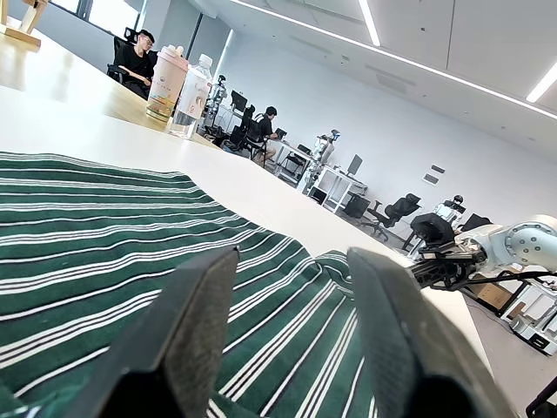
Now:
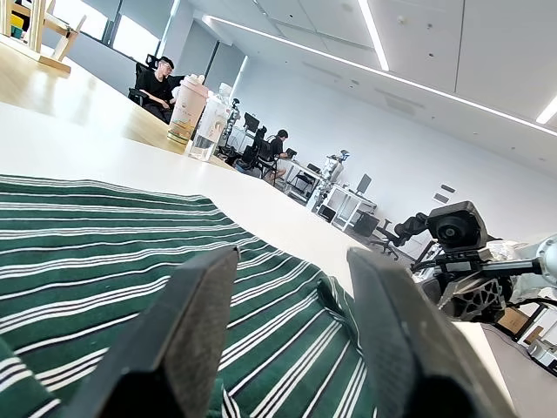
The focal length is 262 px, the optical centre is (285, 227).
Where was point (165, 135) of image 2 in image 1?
[144, 112]
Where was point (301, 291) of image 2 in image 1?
[283, 268]
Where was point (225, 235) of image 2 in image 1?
[204, 213]
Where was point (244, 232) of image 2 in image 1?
[224, 210]
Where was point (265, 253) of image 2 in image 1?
[246, 231]
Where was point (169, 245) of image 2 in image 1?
[139, 221]
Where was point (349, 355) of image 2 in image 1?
[330, 329]
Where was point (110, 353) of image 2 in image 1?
on the gripper
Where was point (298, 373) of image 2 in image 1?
[276, 347]
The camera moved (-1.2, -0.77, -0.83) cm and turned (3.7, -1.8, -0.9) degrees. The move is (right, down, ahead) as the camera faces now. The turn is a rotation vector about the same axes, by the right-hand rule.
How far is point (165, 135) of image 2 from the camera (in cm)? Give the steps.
In image 1: (144, 112)
Lens distortion: small
Without the rotation = (144, 112) rotated by (-3.7, 1.8, 0.9) degrees = (159, 131)
Disparity in x = 159 − 165 = -6 px, too small to triangulate
Estimated depth ≈ 76.9 cm
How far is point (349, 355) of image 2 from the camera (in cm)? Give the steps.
In image 1: (330, 329)
Lens distortion: small
Without the rotation = (330, 329) rotated by (-3.7, 1.8, 0.9) degrees = (338, 350)
Disparity in x = 338 − 349 = -11 px
Pixels from centre = 338 − 285 = 53 px
Depth = (focal length × move right − pixels from centre × move ahead) / disparity = (262 × (-1.2) − 53 × (-0.83)) / (-11) = (-314.4 − (-43.99)) / (-11) = -270.41 / (-11) = 24.6 cm
